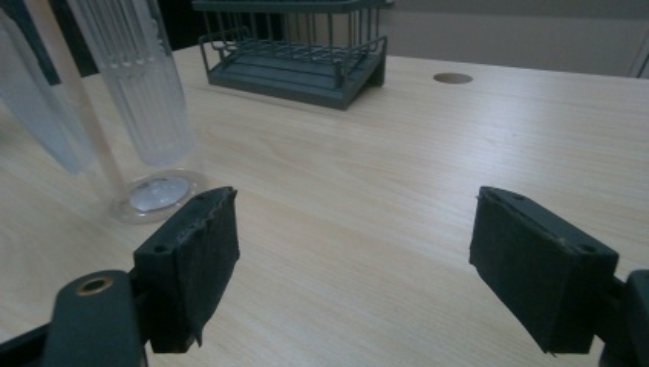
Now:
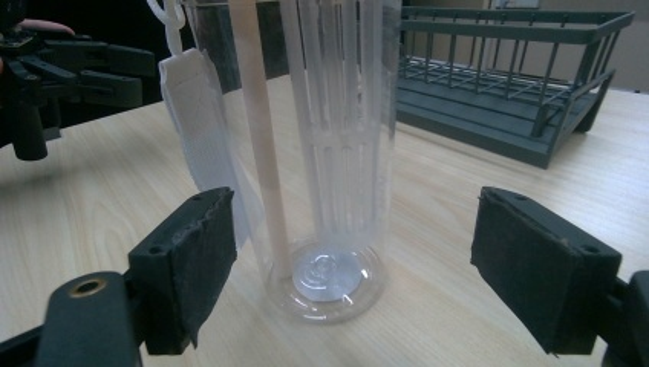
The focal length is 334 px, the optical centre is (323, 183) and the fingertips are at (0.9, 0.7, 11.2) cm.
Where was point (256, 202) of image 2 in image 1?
[85, 146]
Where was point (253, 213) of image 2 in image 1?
[83, 154]
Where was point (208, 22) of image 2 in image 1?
out of view
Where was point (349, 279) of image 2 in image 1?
[177, 193]
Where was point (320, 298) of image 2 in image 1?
[153, 208]
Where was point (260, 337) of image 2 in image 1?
[99, 239]
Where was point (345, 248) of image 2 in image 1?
[171, 173]
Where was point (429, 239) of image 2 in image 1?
[250, 165]
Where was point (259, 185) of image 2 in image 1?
[86, 133]
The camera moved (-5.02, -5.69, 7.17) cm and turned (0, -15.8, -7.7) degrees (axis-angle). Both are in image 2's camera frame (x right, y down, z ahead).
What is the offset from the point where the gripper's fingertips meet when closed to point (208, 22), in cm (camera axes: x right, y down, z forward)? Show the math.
Match in image 1: out of view, so can't triangulate
Depth ≈ 11.1 cm
Right of the camera = (x - centre x) × depth / focal length = (208 - 323) × 11.1 / 334 = -3.8 cm
Down from the camera = (y - centre y) × depth / focal length = (22 - 183) × 11.1 / 334 = -5.4 cm
From the fingertips = (right, down, depth) - fingertips = (-3.8, -5.4, 11.1) - (0.9, 0.7, 11.2) = (-4.7, -6.1, -0.1) cm
Would closing now pinch that exact spot? no
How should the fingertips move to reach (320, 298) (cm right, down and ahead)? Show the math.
Match in image 1: (153, 208)
Lens distortion: small
Without the rotation = (153, 208) rotated by (0, 15.8, 7.7) degrees = (255, 191)
Shift in y = 191 - 298 = -107 px
Pixels from centre = 191 - 183 = 8 px
Depth = (focal length × move down - pixels from centre × move ahead) / shift = (334 × (-5.69) - 8 × 7.17) / (-107) = (-1900.46 - 57.36) / (-107) = -1957.82 / (-107) = 18.3 cm
Right of the camera = (x - centre x) × depth / focal length = (320 - 323) × 18.3 / 334 = -0.2 cm
Down from the camera = (y - centre y) × depth / focal length = (298 - 183) × 18.3 / 334 = 6.3 cm
From the fingertips = (right, down, depth) - fingertips = (-0.2, 6.3, 18.3) - (0.9, 0.7, 11.2) = (-1.1, 5.6, 7.1) cm
Would closing now pinch that exact spot? no
